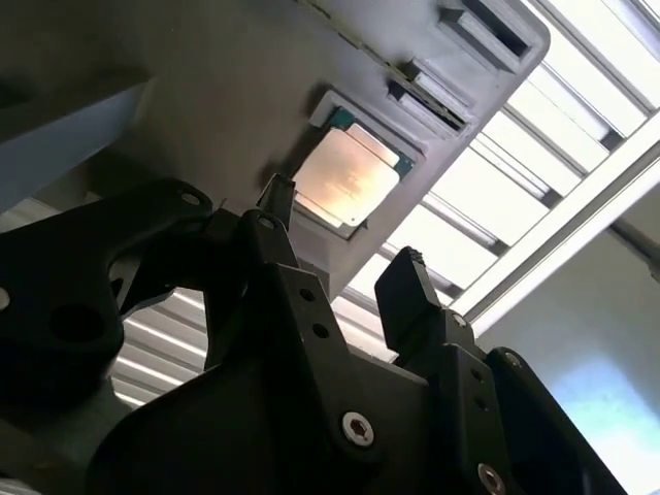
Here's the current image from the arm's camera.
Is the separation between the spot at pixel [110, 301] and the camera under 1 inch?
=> Nope.
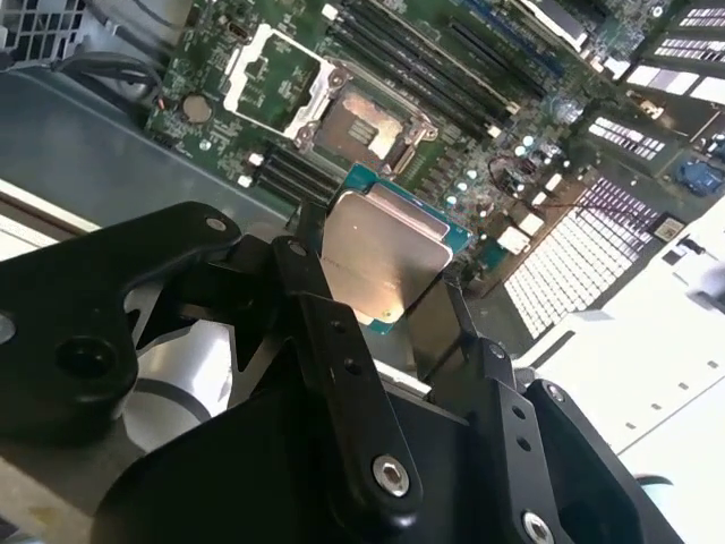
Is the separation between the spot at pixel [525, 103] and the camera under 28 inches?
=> Yep.
